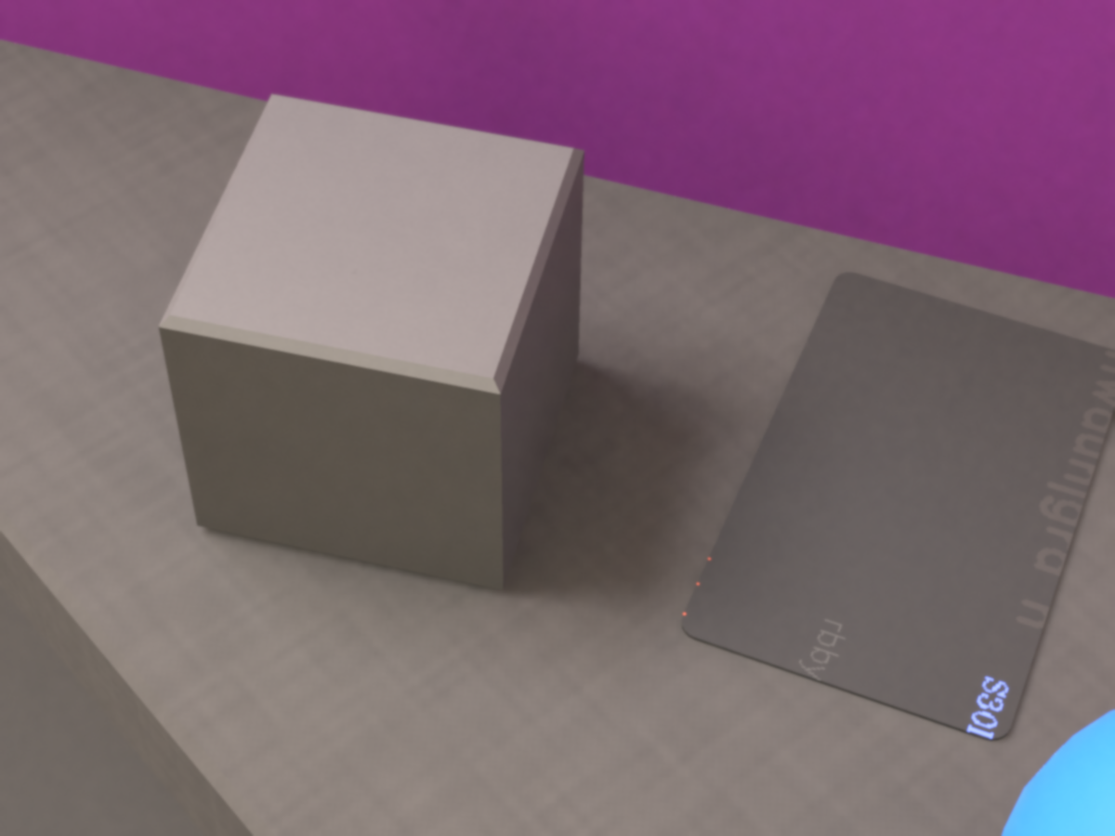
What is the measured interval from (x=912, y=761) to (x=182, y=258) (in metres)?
0.161

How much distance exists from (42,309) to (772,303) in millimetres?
131

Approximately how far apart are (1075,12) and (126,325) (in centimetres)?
17.2

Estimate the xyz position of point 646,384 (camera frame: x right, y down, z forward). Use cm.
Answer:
(1.6, -0.6, 38.3)

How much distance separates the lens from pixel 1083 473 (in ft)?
1.215

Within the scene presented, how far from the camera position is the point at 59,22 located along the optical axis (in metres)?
0.429

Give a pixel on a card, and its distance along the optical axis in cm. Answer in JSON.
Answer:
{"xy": [911, 505], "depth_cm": 36.6}

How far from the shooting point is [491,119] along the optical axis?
41.2cm

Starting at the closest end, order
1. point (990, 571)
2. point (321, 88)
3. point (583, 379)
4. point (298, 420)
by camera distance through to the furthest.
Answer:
point (298, 420) → point (990, 571) → point (583, 379) → point (321, 88)

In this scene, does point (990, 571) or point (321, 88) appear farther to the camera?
point (321, 88)

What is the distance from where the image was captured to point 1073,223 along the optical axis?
387 mm

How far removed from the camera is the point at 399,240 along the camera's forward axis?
332 millimetres

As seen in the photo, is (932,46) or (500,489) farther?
(932,46)

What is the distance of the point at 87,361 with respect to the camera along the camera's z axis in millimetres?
385

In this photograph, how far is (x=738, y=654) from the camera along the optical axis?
1.139ft

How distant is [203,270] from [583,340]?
85mm

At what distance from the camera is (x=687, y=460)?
0.372 meters

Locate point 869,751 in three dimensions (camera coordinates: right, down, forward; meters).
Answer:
(0.048, 0.051, 0.337)
